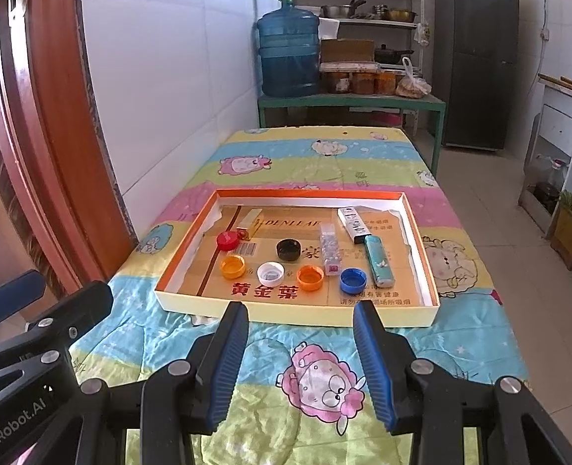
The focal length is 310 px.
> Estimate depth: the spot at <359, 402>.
About 22.9 cm
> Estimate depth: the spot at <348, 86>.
About 120.5 cm
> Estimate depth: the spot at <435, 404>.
About 6.0 cm
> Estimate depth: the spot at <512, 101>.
About 178.4 cm
